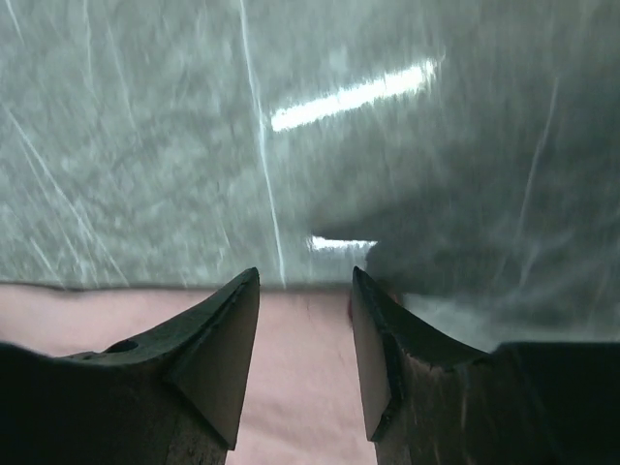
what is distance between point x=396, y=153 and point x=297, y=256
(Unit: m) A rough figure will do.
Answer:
0.07 m
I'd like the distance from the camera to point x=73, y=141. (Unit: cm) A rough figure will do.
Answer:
21 cm
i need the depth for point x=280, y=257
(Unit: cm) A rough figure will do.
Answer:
17 cm
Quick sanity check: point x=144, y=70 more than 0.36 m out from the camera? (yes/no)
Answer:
no
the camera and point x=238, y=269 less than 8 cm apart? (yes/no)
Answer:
no
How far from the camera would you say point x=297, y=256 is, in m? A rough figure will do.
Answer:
0.17 m
